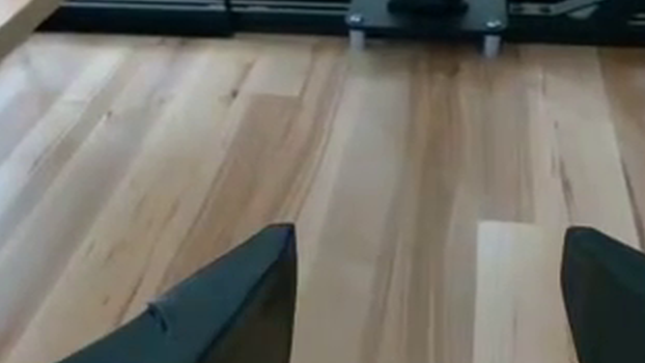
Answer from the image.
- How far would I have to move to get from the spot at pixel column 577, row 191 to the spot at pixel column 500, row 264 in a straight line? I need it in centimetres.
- about 7.9 centimetres
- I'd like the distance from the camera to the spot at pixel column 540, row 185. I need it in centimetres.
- about 40.9 centimetres
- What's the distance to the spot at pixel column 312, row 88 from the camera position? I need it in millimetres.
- about 513 millimetres
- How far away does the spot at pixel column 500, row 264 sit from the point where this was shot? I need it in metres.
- about 0.365 metres
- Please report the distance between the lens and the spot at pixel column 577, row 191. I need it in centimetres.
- about 40.1 centimetres
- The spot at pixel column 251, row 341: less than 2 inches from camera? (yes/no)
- no
